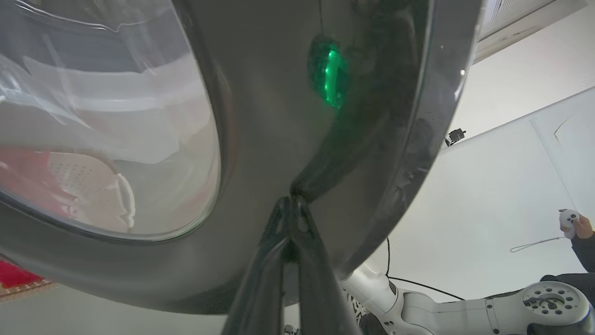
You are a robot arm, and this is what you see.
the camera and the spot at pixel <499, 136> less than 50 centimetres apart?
No.
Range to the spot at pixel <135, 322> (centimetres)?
46.0 centimetres.
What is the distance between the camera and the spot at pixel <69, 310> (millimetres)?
393 millimetres.
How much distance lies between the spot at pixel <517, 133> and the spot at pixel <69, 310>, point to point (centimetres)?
175.4 centimetres.
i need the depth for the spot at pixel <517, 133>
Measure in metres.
1.106 metres.
